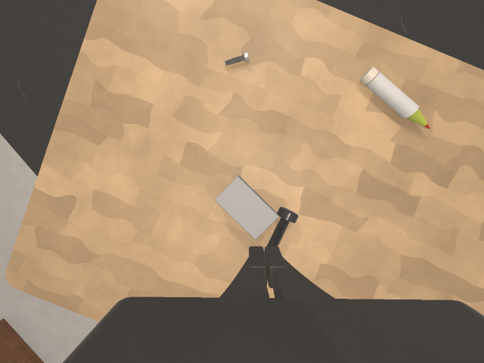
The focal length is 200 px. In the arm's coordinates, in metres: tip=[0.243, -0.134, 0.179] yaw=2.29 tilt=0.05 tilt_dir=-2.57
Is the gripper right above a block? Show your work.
Block: at (246, 207)
Spot straight below the gripper: (255, 217)
Gap right in the picture ≈ -0.009 m
Gap up in the picture ≈ 0.011 m
Picture right, in the arm's axes = (cos(yaw), sin(yaw)) = (cos(2.29), sin(2.29)) = (-0.659, 0.752)
Picture up, in the arm's axes = (-sin(yaw), cos(yaw)) = (-0.752, -0.659)
Move = gap right * picture right + gap up * picture up = -0.009 * (-0.659, 0.752) + 0.011 * (-0.752, -0.659) = (-0.002, -0.014) m
Target = tip + move = (0.243, -0.134) + (-0.002, -0.014) = (0.241, -0.148) m
Length of the move = sqrt((-0.002)^2 + (-0.014)^2) = 0.014 m
Lined up (within 0.02 m)? 0.014 < 0.02, so yes
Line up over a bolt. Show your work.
Bolt: at (282, 225)
Spot straight below the gripper: (255, 217)
Gap right in the picture ≈ 0.031 m
Gap up in the picture ≈ -0.012 m
Picture right, in the arm's axes = (cos(yaw), sin(yaw)) = (cos(2.29), sin(2.29)) = (-0.659, 0.752)
Picture up, in the arm's axes = (-sin(yaw), cos(yaw)) = (-0.752, -0.659)
Move = gap right * picture right + gap up * picture up = 0.031 * (-0.659, 0.752) + (-0.012) * (-0.752, -0.659) = (-0.011, 0.031) m
Target = tip + move = (0.243, -0.134) + (-0.011, 0.031) = (0.232, -0.103) m
Length of the move = sqrt((-0.011)^2 + 0.031^2) = 0.033 m
Lined up before the move (within 0.02 m)? 0.033 >= 0.02, so no
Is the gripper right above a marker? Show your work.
Marker: at (393, 96)
Spot straight below the gripper: (255, 217)
Gap right in the picture ≈ 0.147 m
Gap up in the picture ≈ 0.127 m
Picture right, in the arm's axes = (cos(yaw), sin(yaw)) = (cos(2.29), sin(2.29)) = (-0.659, 0.752)
Picture up, in the arm's axes = (-sin(yaw), cos(yaw)) = (-0.752, -0.659)
Move = gap right * picture right + gap up * picture up = 0.147 * (-0.659, 0.752) + 0.127 * (-0.752, -0.659) = (-0.192, 0.027) m
Target = tip + move = (0.243, -0.134) + (-0.192, 0.027) = (0.051, -0.107) m
Length of the move = sqrt((-0.192)^2 + 0.027^2) = 0.194 m
Lined up (within 0.02 m)? 0.194 >= 0.02, so no
